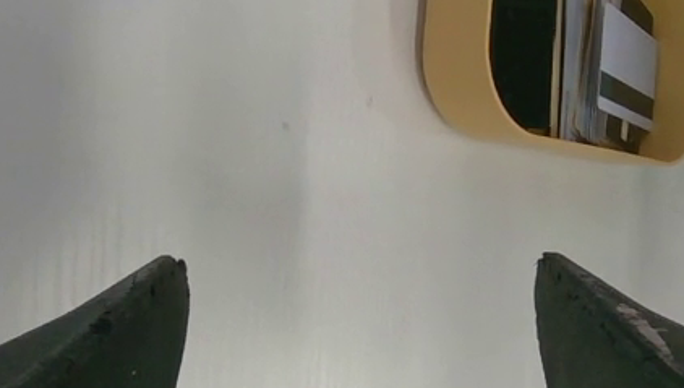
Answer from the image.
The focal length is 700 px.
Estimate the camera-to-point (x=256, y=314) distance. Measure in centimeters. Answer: 26.5cm
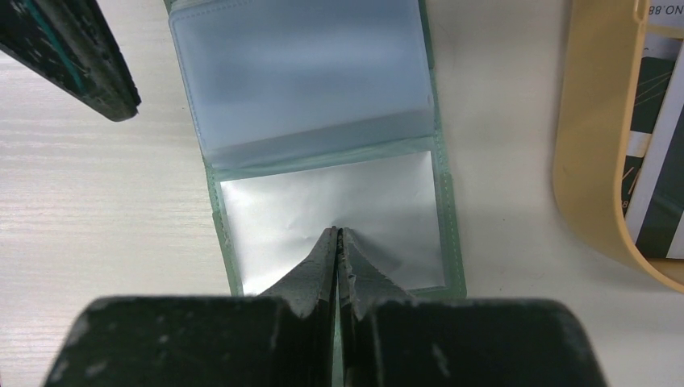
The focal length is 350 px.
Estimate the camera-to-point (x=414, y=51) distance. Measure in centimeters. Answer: 12.9cm
